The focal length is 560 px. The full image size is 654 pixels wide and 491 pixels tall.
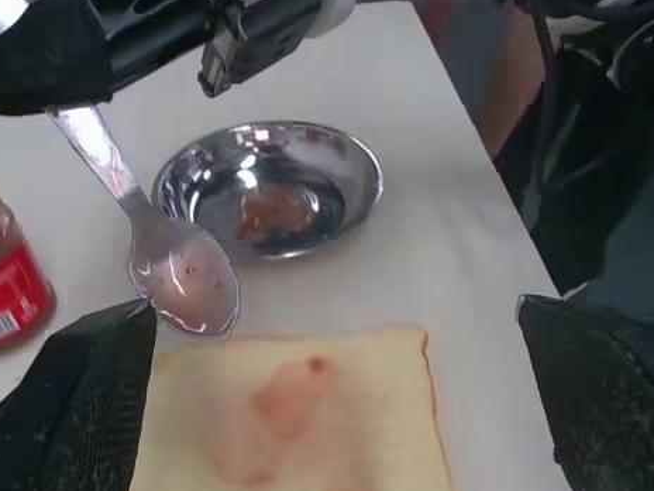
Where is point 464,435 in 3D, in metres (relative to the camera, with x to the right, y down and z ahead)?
(0.058, 0.081, 0.237)

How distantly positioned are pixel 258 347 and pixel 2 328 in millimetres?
128

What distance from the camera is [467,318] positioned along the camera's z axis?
0.285m

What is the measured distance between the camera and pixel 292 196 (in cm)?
35.8

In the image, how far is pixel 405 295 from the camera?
0.297 metres

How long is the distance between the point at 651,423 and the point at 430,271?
9.61 inches

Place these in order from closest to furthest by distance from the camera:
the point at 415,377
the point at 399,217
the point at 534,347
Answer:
the point at 534,347, the point at 415,377, the point at 399,217

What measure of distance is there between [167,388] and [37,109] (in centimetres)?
13.4

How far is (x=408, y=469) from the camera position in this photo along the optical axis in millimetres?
215

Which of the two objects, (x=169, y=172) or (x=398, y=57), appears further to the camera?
(x=398, y=57)

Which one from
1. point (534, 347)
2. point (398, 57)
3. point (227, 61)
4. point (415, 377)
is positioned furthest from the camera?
point (398, 57)

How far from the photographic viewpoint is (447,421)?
241mm

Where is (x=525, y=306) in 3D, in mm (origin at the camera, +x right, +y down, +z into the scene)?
(35, 11, 101)

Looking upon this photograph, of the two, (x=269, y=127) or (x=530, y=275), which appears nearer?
(x=530, y=275)

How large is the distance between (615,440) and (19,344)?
0.283 meters

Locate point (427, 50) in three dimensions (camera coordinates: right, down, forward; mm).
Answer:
(92, -181, 528)

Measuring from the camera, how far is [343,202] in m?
0.347

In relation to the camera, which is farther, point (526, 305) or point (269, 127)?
point (269, 127)

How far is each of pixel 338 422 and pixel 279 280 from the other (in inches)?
3.91

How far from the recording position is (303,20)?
0.570 ft

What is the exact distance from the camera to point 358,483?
21.1 cm

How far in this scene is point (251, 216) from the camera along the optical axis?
0.346m

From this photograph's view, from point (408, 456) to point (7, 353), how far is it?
8.04 inches
